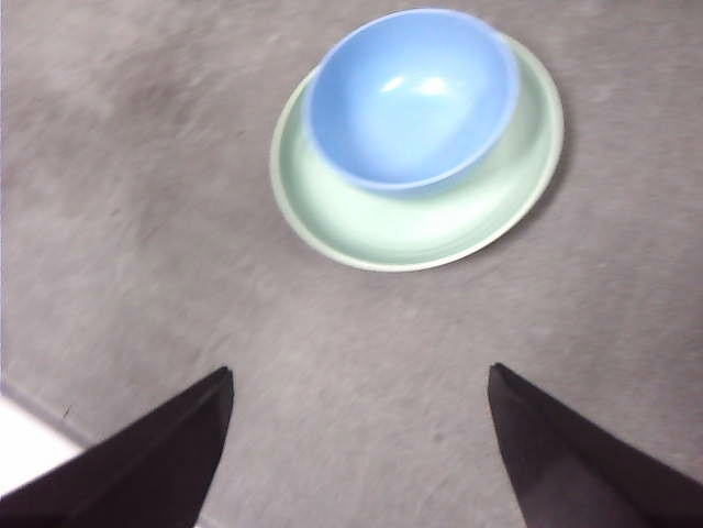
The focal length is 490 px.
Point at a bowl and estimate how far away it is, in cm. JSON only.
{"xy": [412, 92], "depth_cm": 39.0}
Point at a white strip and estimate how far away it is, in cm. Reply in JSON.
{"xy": [22, 451], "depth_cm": 35.5}
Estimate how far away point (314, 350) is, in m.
0.333
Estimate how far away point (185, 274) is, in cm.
37.8
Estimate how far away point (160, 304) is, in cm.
37.3
